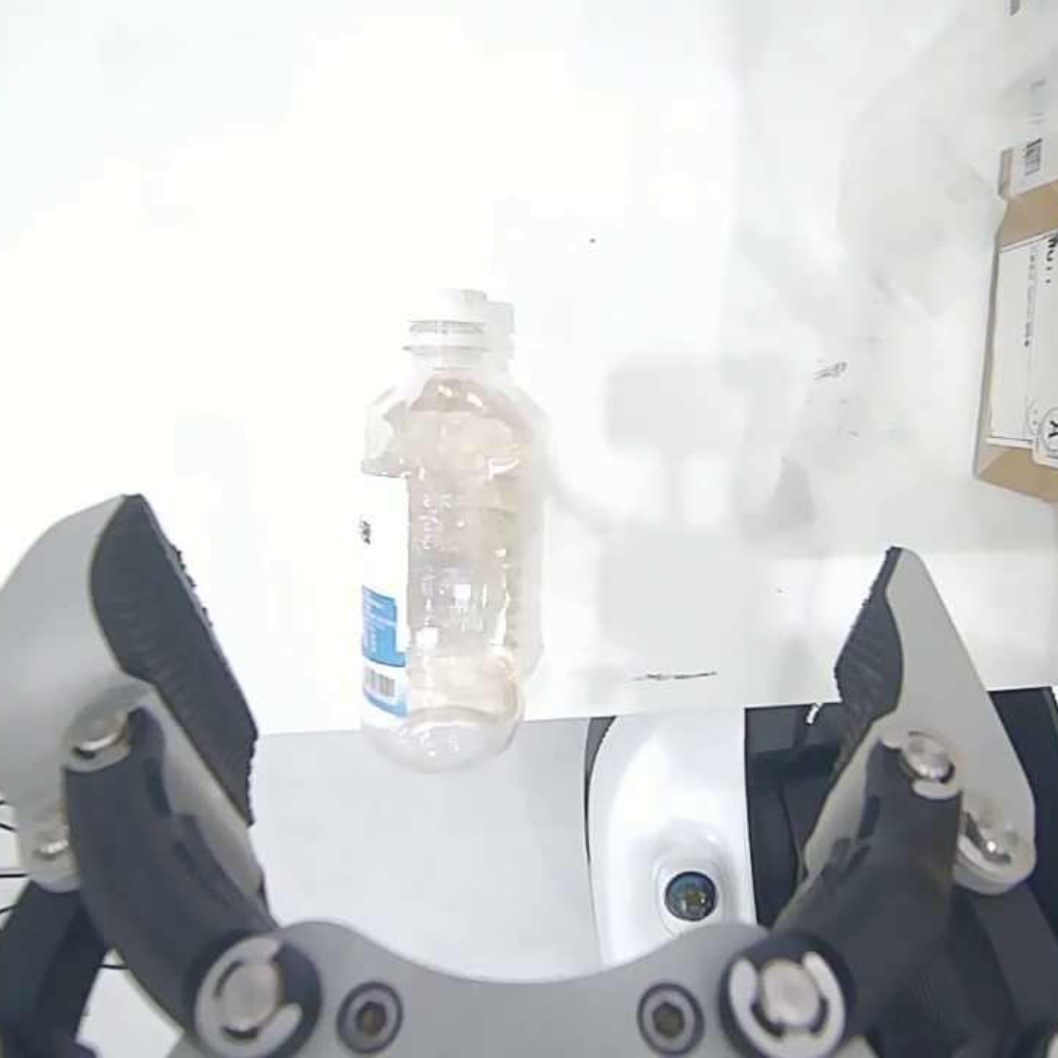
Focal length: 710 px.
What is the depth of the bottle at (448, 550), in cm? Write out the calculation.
Actual size ≈ 19.1 cm
Edge pixels: (443, 770), (456, 291)
Apparent size = √((456 - 443)² + (770 - 291)²) = 479 px
Depth = focal length · actual size / apparent size = 710 · 19.1 / 479 = 28.3 cm
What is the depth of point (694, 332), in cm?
28.8
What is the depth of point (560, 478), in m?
0.303
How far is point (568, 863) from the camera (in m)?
1.058
